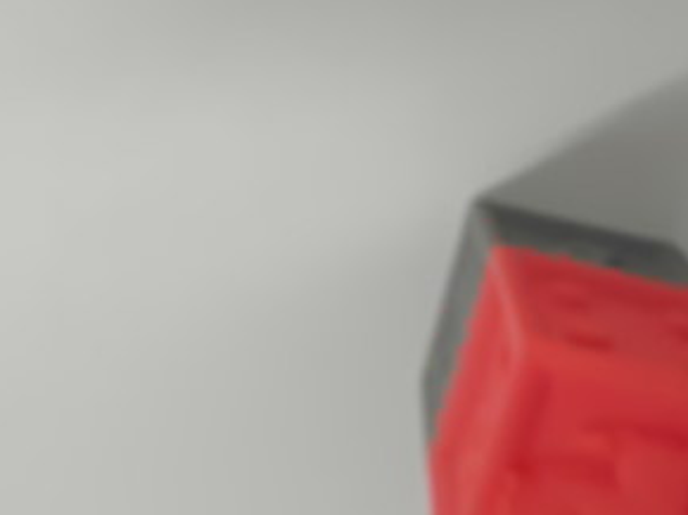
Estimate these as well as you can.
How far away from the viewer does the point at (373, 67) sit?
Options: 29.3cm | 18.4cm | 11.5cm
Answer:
29.3cm
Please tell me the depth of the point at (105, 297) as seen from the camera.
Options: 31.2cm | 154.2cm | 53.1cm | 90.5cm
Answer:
31.2cm
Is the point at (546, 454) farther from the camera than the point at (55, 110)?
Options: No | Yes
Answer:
No
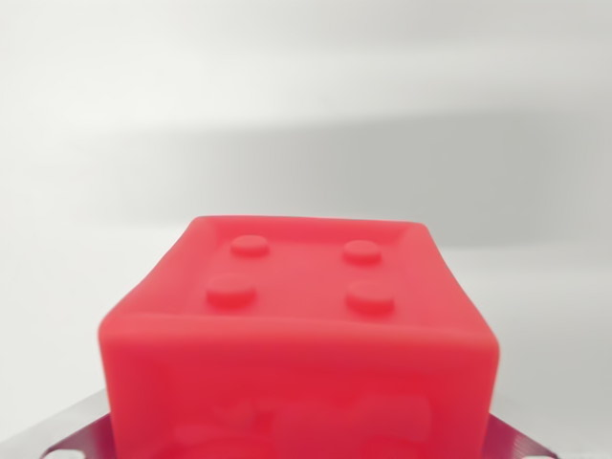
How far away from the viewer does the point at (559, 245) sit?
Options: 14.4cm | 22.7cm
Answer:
22.7cm
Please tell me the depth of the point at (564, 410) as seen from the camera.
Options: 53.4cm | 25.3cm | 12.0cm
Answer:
25.3cm
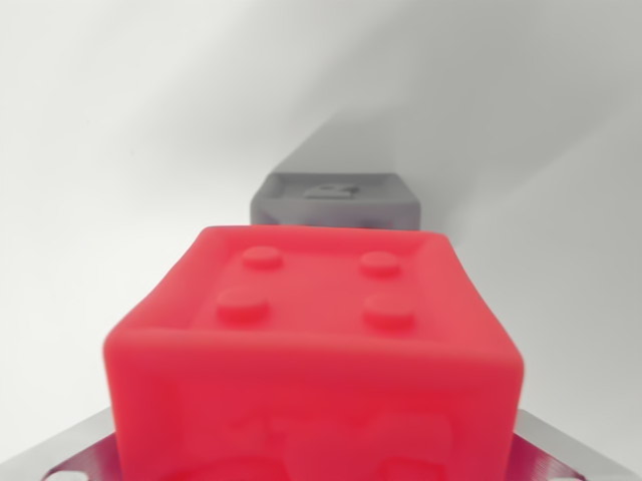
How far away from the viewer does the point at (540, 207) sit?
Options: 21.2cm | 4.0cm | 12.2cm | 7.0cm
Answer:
21.2cm
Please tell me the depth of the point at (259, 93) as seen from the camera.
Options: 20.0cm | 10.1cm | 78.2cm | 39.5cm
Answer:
20.0cm
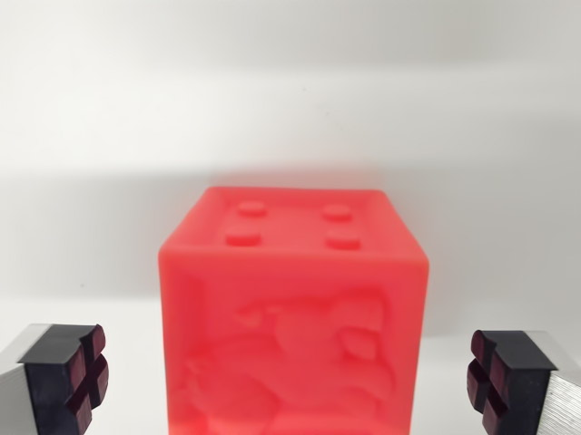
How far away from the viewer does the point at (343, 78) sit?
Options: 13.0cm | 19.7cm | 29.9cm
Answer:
13.0cm
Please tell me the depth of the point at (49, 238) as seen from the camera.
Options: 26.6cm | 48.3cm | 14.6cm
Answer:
14.6cm
